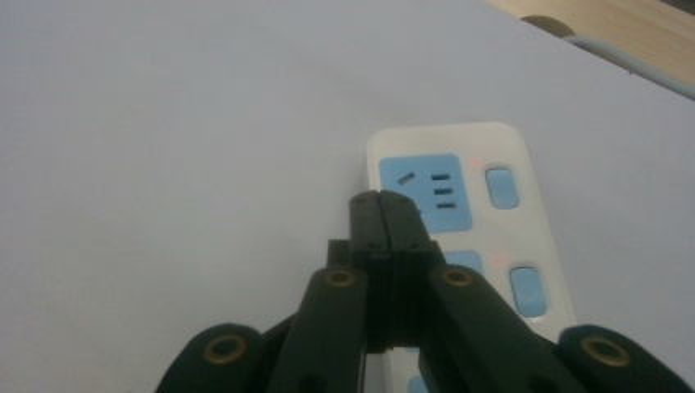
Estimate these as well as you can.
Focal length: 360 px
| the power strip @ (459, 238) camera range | 14.0 cm |
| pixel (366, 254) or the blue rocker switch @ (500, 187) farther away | The blue rocker switch @ (500, 187) |
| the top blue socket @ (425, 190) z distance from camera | 14.6 cm |
